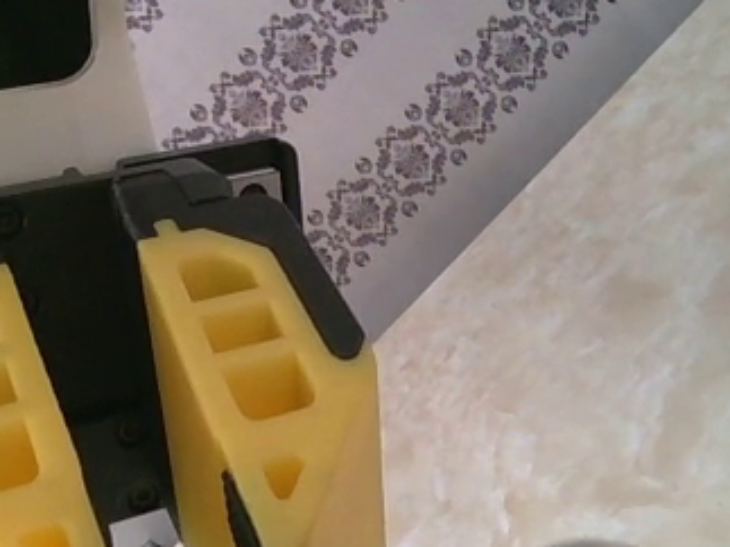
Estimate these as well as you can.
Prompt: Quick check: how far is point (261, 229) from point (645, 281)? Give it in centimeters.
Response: About 43.6 centimeters apart.

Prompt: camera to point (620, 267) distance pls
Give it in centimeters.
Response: 57.0 centimeters.

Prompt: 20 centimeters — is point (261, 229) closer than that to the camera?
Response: yes

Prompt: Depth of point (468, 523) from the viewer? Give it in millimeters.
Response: The depth is 504 millimeters.

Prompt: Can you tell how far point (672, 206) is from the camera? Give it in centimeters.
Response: Somewhere near 57.3 centimeters.

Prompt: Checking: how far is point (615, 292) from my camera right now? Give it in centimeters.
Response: Around 55.4 centimeters.

